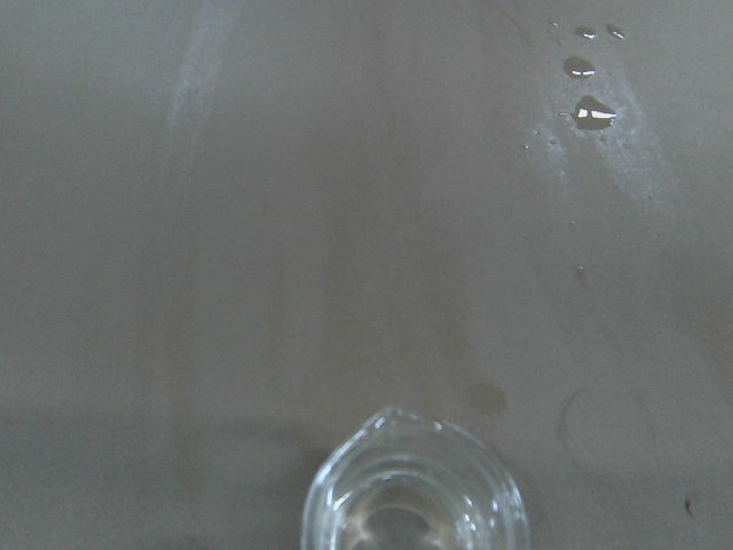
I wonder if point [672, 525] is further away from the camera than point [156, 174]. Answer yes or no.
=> no
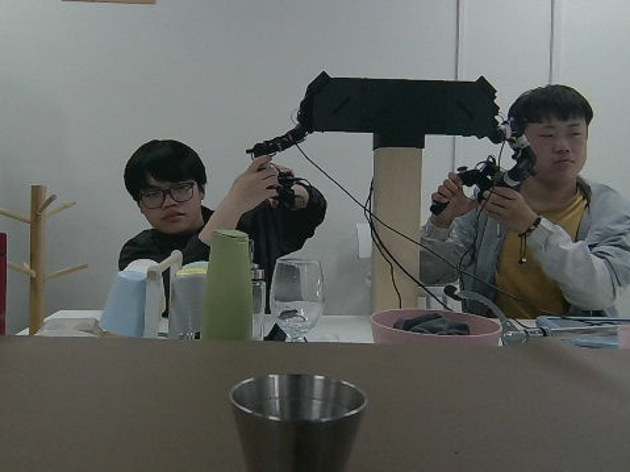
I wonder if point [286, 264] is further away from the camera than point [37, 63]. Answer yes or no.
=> no
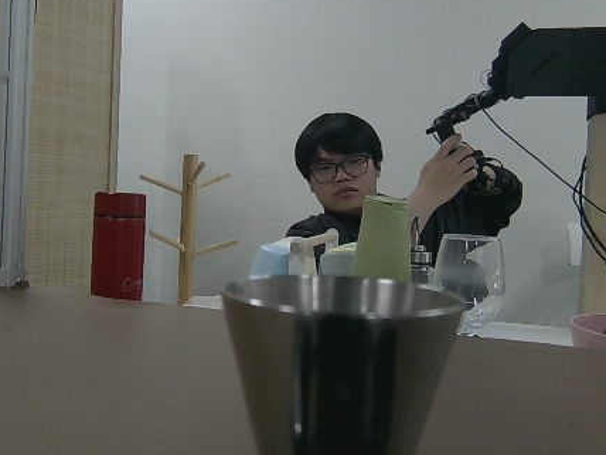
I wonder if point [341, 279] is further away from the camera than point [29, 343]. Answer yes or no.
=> no
